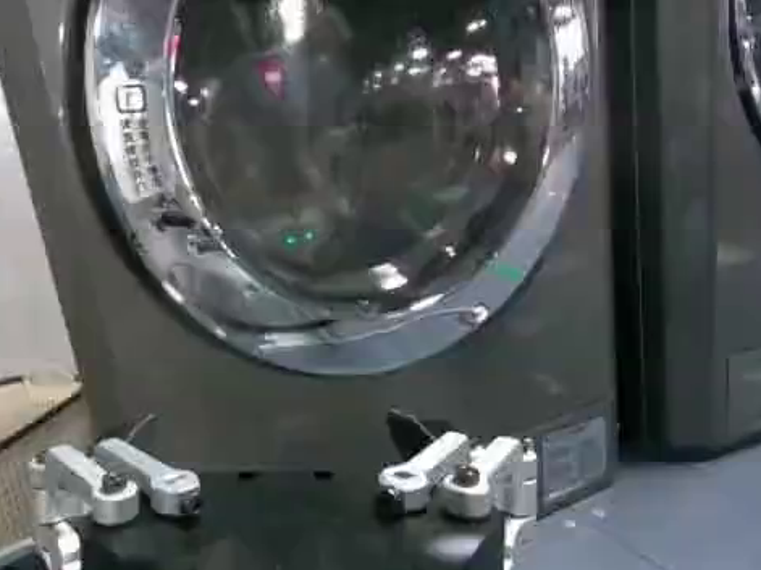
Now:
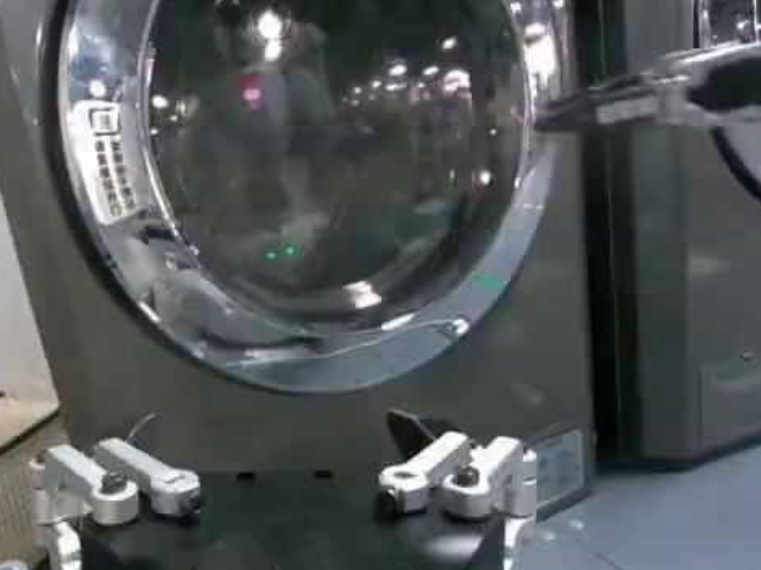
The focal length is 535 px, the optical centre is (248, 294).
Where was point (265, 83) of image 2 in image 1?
[287, 65]
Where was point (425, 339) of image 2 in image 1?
[446, 326]
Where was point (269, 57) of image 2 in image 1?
[291, 38]
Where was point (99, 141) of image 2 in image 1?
[125, 118]
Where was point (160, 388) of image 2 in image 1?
[182, 370]
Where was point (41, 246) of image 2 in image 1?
[65, 227]
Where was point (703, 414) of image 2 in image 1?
[731, 404]
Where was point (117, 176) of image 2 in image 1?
[143, 154]
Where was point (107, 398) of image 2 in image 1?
[130, 379]
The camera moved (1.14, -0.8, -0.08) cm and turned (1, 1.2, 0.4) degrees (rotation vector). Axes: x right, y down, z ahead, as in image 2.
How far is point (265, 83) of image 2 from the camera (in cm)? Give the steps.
Same point in image 1: (287, 65)
Lens distortion: small
With the camera's turn undone = (287, 65) rotated by (-1, -1.2, -0.4) degrees = (274, 76)
Disparity in x = 274 - 265 = 9 px, too small to triangulate
Depth ~ 53.5 cm
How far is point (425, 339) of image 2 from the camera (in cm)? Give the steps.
Same point in image 1: (446, 326)
Lens distortion: small
With the camera's turn undone = (446, 326) rotated by (-1, -1.2, -0.4) degrees = (434, 334)
Disparity in x = 434 - 425 = 9 px, too small to triangulate
Depth ~ 55.0 cm
